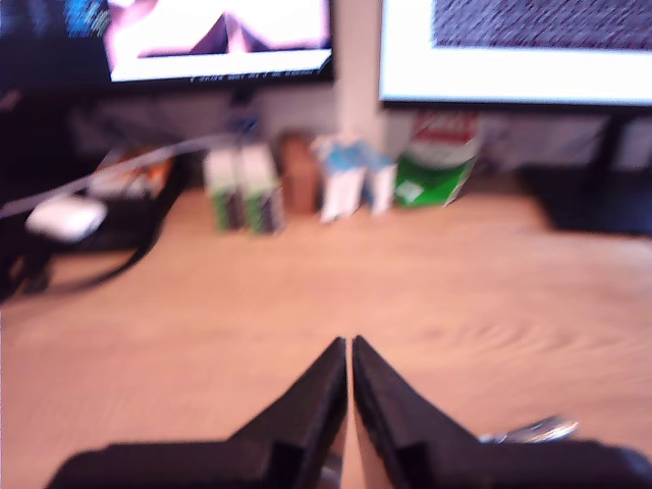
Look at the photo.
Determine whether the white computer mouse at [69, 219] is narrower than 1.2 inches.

no

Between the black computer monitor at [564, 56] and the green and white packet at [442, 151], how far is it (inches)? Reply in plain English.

Straight line: 6.3 inches.

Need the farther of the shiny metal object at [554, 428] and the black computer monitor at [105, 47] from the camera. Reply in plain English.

The black computer monitor is the farther one.

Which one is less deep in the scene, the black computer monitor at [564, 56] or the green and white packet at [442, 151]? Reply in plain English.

The black computer monitor is nearer the lens.

